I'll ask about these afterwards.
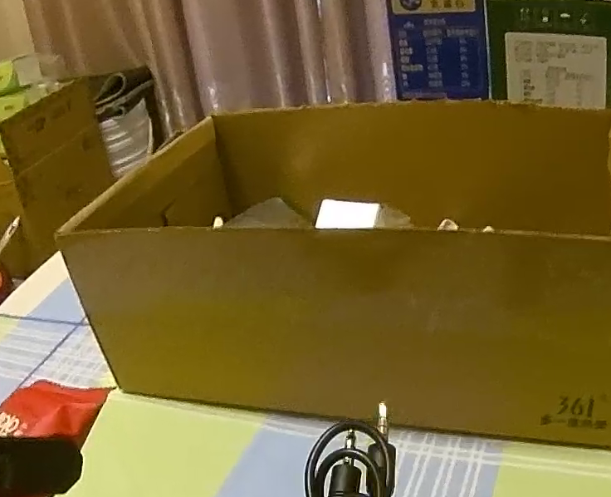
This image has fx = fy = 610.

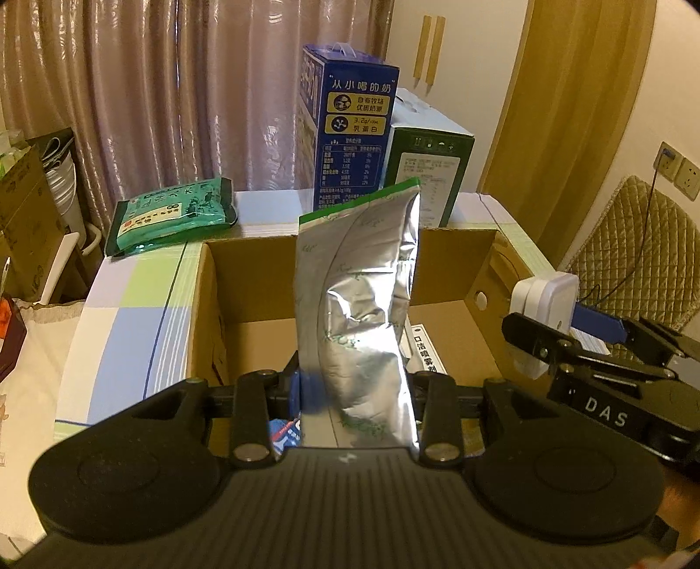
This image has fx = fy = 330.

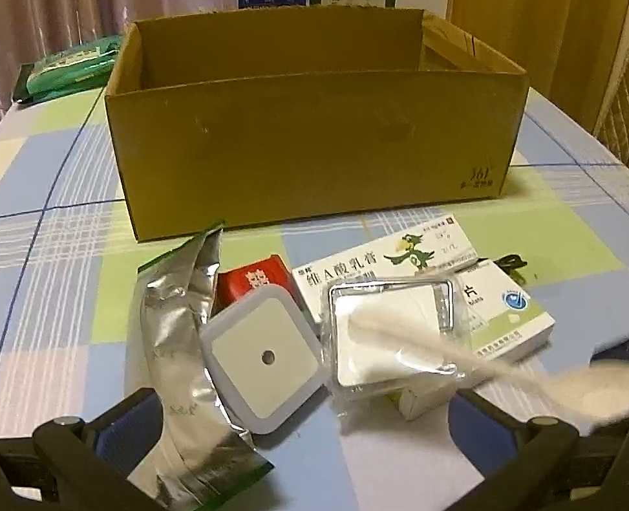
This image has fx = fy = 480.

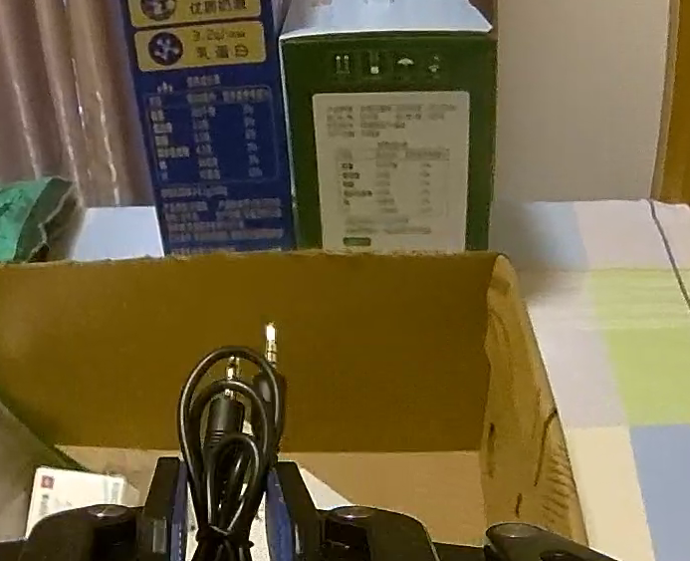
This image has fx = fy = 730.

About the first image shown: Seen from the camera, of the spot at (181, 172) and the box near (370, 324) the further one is the spot at (181, 172).
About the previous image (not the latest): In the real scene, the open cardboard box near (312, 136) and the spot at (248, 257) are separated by 104 millimetres, point to point.
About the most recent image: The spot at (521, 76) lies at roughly 1180 millimetres from the camera.
